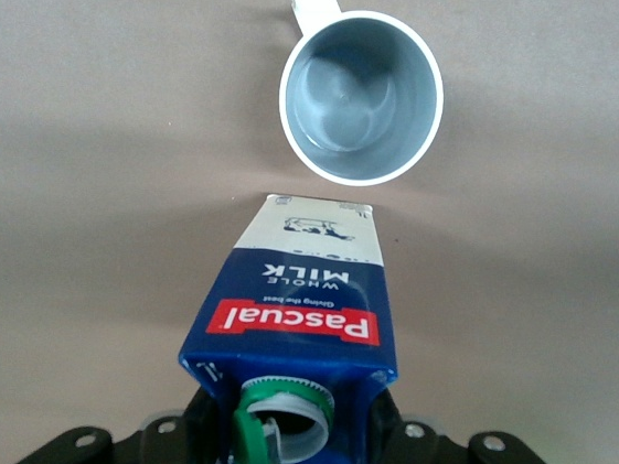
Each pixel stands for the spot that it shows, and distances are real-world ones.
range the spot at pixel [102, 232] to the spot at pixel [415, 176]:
24.1cm
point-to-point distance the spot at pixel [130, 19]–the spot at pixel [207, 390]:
25.7cm
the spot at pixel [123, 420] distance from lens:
38.7cm
